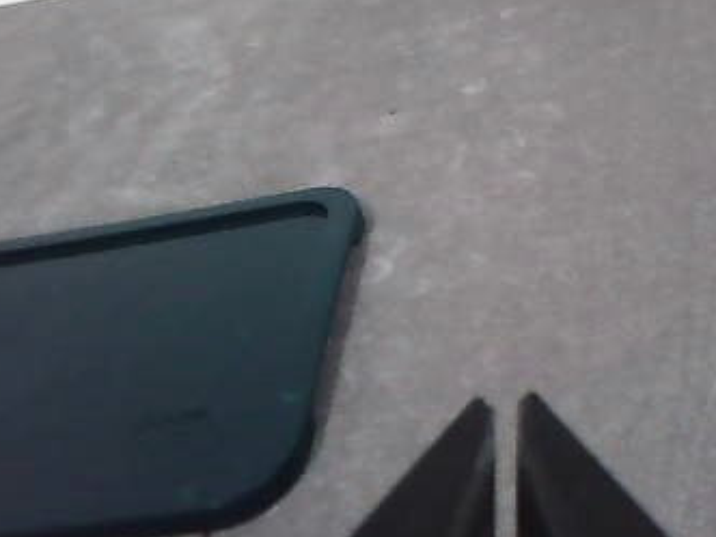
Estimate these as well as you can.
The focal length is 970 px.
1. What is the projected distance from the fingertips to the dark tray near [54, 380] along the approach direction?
Around 18.9 centimetres.
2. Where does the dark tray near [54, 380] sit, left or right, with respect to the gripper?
Left.
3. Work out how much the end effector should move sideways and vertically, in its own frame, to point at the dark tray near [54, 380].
Left: 15.5 centimetres and down: 11.1 centimetres.
